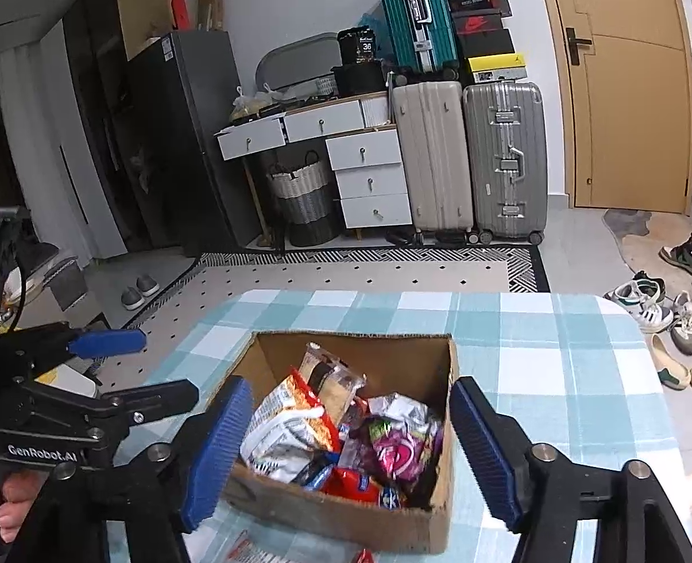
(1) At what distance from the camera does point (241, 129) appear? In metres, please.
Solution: About 1.77 m.
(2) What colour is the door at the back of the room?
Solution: The door is a light brown, wood-like colour with a dark handle.
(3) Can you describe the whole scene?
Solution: A cardboard box full of colourful packets sits on a table covered with a blue-and-white checked cloth, with black and blue gripper parts around it. Behind the table are a patterned rug, a white desk with drawers, a tall dark cabinet or fridge and some stacked suitcases. Several shoes lie on the floor to the right, near a closed door.
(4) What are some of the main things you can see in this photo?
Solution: There are packaged items in an open container, a table with a cloth on it, suitcases, a set of drawers, shoes, a door and parts of a gripper.
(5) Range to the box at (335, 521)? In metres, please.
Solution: I'd estimate 0.21 m.
